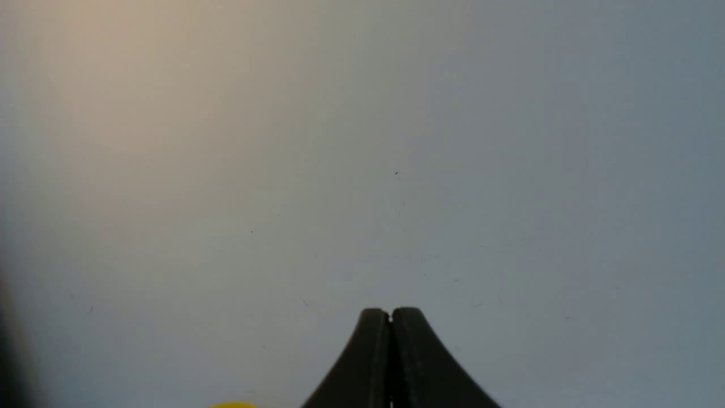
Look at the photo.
How far is the surface at <572, 152> from me, looking through this camera? Round it. Reply in plain English.
The surface at <572, 152> sits about 60 cm away.
I'm wondering how far the surface at <80, 222> is from the surface at <572, 152>. Round it. Reply in plain English.
~86 cm
Tell me the distance between the camera and the surface at <506, 19>. Round it. Reply in plain English.
Estimated at 60 cm.
Depth reading at the surface at <244, 192>? Round it. Reply in plain English.
79 cm, roughly.
is the surface at <389, 218> closer than 200 cm to the camera
Yes or no?
yes
